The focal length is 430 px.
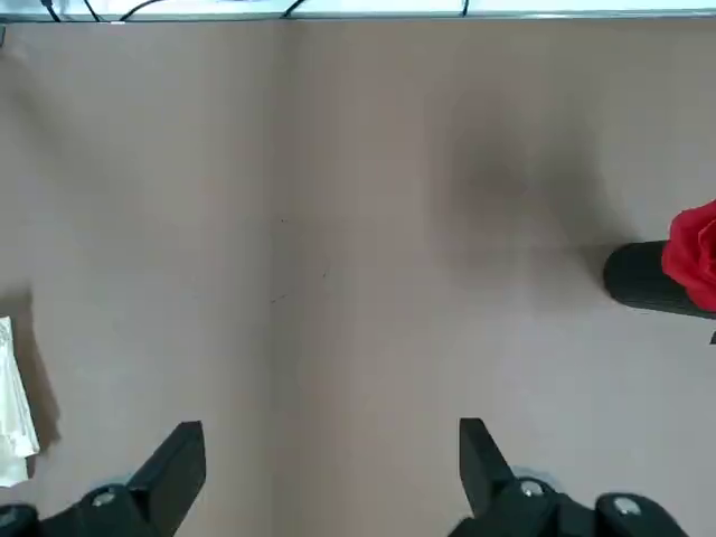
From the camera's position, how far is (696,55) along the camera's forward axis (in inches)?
25.31

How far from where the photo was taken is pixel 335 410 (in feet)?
2.130

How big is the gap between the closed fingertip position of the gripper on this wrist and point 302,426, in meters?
0.531

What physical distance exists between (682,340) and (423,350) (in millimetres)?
391

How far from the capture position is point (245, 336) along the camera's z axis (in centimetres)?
64.8

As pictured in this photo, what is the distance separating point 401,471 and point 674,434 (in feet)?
1.358

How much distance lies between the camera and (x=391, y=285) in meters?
0.647

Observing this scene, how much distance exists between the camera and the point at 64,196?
2.127 feet

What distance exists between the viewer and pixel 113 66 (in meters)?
0.647

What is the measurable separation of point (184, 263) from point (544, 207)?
0.546 metres

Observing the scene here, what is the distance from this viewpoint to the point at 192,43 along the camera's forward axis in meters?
0.647

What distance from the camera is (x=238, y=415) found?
25.54 inches

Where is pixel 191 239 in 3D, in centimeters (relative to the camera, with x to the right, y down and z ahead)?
(-25.1, -4.6, 64.8)

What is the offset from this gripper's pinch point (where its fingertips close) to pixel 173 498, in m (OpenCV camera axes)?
(-0.043, 0.008, -0.037)

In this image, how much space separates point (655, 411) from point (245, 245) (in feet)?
2.176

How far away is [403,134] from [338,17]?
203mm

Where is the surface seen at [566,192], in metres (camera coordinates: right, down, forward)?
(0.310, -0.116, 0.645)

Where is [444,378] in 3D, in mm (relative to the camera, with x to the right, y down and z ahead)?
(128, 162, 648)

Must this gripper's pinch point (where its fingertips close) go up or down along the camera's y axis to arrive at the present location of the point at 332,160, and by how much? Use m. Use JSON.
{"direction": "up", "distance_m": 0.219}

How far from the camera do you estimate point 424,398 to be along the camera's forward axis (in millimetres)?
649

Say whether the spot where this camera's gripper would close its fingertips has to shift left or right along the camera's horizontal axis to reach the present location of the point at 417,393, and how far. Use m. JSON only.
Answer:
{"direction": "right", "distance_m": 0.096}

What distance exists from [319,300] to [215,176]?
24.3 centimetres
